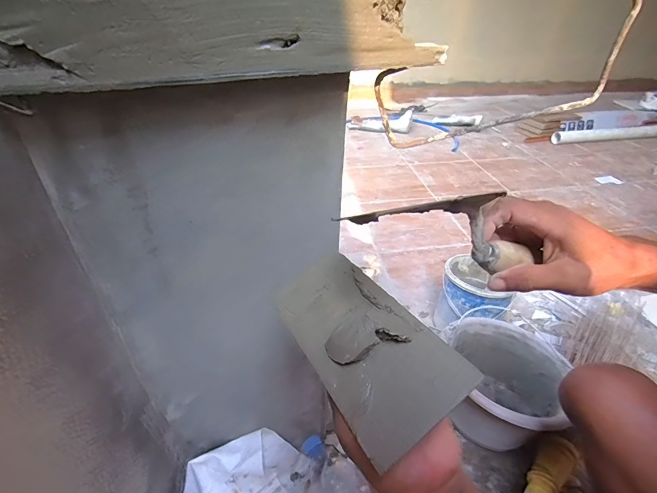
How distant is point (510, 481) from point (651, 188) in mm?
1647

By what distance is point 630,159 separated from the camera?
6.108 ft

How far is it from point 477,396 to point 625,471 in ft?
0.680

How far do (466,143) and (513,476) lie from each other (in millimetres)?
1858

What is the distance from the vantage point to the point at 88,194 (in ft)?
1.042

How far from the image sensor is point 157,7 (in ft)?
0.751

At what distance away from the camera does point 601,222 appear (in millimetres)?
1456

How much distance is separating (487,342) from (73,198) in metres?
0.776

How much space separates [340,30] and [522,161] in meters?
1.967

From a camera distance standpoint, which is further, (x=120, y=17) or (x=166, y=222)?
(x=166, y=222)

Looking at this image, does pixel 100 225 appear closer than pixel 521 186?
Yes

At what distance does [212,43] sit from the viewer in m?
0.247

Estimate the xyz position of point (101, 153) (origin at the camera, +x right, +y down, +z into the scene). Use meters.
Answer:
(-0.193, -0.079, 0.301)

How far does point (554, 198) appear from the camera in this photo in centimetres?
162.9

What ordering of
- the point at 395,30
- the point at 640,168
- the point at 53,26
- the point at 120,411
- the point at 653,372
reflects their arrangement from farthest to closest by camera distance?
1. the point at 640,168
2. the point at 653,372
3. the point at 120,411
4. the point at 395,30
5. the point at 53,26

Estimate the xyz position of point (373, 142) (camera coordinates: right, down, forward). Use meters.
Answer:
(0.269, -0.629, 2.134)

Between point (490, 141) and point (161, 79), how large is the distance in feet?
7.211

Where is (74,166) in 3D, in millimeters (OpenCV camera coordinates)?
(-216, -68, 301)

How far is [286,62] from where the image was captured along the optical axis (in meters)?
0.263

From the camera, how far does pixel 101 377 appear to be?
14.74 inches

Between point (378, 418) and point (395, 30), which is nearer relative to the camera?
point (378, 418)

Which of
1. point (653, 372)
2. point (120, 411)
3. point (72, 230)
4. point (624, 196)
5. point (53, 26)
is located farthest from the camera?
point (624, 196)

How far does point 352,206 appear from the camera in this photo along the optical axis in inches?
61.70
